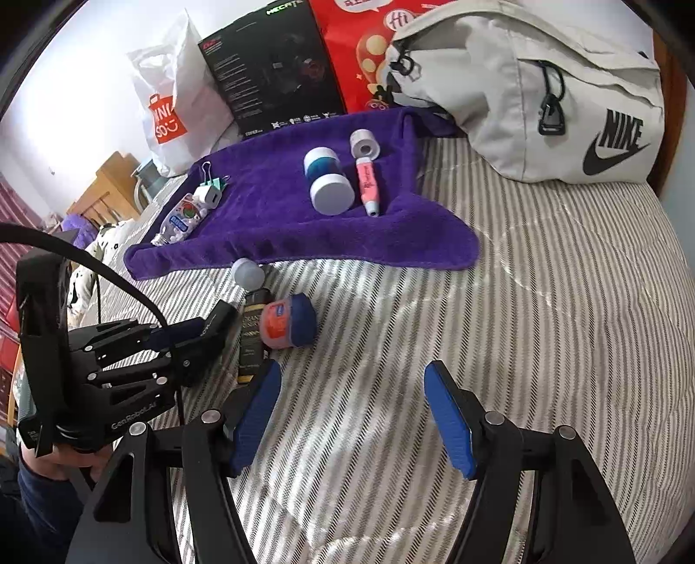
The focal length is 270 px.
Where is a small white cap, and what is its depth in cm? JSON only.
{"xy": [331, 192], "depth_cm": 21.0}
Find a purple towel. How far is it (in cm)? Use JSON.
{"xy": [264, 220], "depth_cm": 25.4}
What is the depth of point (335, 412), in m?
0.147
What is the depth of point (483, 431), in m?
0.069
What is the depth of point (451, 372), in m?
0.143
